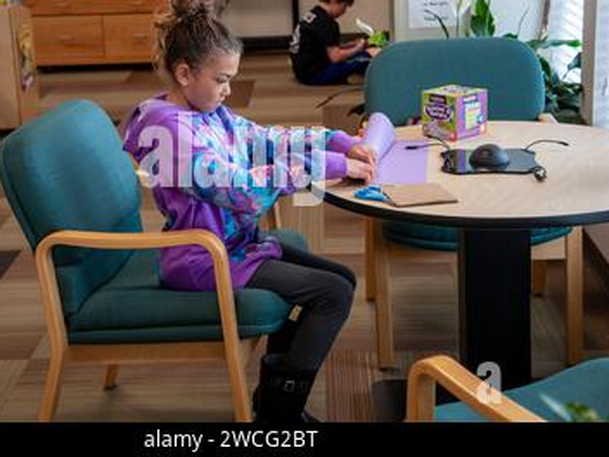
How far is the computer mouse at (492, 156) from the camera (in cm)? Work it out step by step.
Edge pixels: (469, 158), (509, 158)
Real size ~ 8.9 cm
Size in pixels = 509 - 469 = 40 px
Focal length ~ 1080 px
Depth = focal length * real size / size in pixels = 1080 * 8.9 / 40 = 240.3 cm
